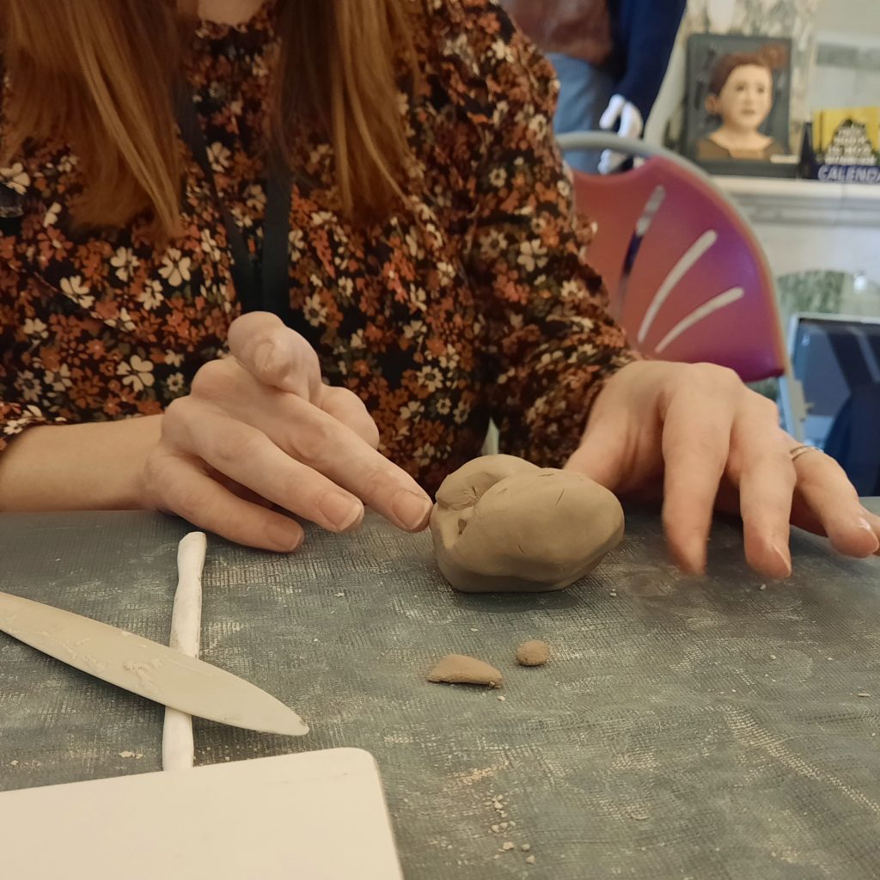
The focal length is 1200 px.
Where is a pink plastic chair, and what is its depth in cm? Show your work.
Pixel: (683, 264)
Edge pixels: (585, 132), (799, 428)
Span in pixels = sqrt((799 - 585)**2 + (428 - 132)**2) = 365 px
Physical span ~ 38.0 cm
Depth = focal length * physical span / span in pixels = 1200 * 38.0 / 365 = 124.9 cm
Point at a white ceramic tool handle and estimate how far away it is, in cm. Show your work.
Pixel: (185, 644)
Edge pixels: (176, 769), (193, 532)
Span in pixels = sqrt((193 - 176)**2 + (769 - 532)**2) = 238 px
Physical span ~ 10.1 cm
Depth = focal length * physical span / span in pixels = 1200 * 10.1 / 238 = 50.9 cm
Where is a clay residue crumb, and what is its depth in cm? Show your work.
Pixel: (465, 671)
Edge pixels: (432, 669), (501, 675)
Span in pixels = sqrt((501 - 432)**2 + (675 - 669)**2) = 69 px
Physical span ~ 2.8 cm
Depth = focal length * physical span / span in pixels = 1200 * 2.8 / 69 = 48.7 cm
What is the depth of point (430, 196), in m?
0.866
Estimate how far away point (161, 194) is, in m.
0.731
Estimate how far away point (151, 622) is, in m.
0.522
